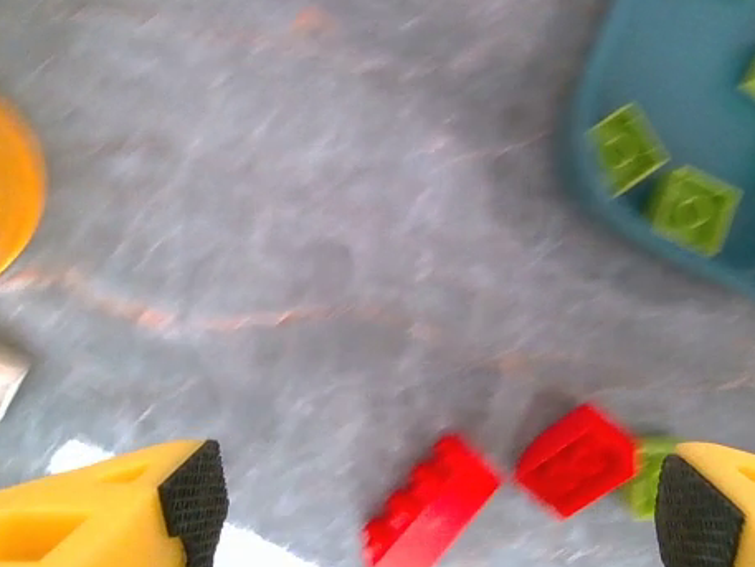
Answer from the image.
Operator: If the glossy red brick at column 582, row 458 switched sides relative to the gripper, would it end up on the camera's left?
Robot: Yes.
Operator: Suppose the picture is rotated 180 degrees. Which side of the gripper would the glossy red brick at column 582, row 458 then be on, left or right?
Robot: Left.
